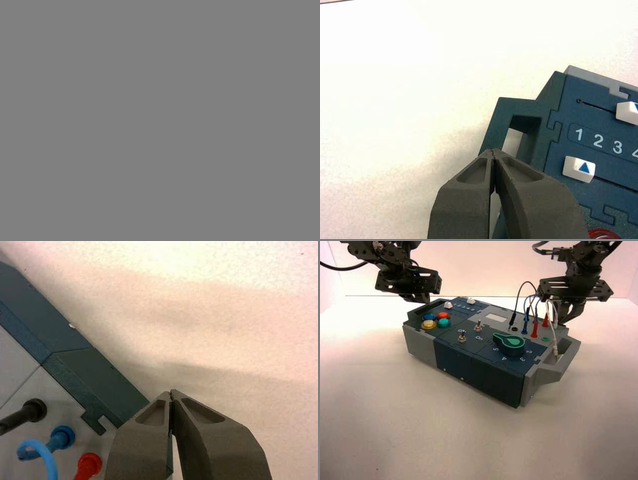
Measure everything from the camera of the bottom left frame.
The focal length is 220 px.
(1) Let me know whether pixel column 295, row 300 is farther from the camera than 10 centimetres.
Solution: Yes
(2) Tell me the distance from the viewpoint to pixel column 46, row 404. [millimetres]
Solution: Somewhere near 121 millimetres.
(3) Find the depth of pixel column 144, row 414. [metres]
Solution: Maybe 0.097 metres.
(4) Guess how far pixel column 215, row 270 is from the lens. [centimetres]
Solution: It's about 19.3 centimetres away.
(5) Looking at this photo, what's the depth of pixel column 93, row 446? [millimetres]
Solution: 123 millimetres from the camera.
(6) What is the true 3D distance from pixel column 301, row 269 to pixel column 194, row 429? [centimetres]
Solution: I'd say 18.2 centimetres.
